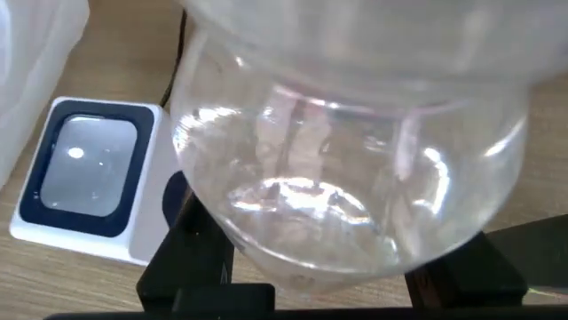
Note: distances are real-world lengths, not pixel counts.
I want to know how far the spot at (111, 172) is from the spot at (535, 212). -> About 30.9 cm apart.
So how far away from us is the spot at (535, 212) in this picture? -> I'd say 21.3 cm.
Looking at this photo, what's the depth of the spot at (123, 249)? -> The depth is 18.6 cm.
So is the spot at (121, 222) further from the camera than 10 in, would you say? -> No
